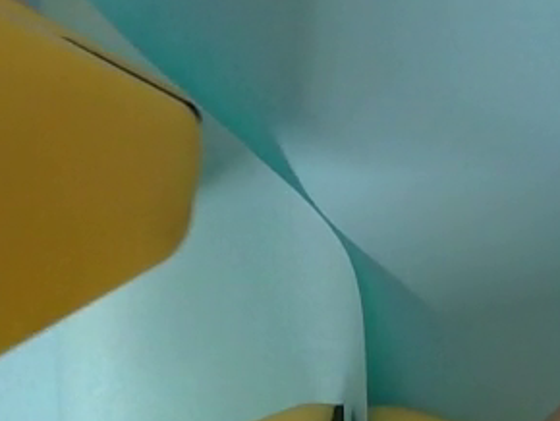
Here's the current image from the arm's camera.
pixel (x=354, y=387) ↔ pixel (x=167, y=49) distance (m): 0.05
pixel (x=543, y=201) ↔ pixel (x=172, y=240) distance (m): 0.04
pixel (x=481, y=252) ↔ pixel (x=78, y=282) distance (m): 0.04
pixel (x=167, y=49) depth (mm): 106
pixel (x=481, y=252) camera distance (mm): 86
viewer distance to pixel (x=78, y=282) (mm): 69
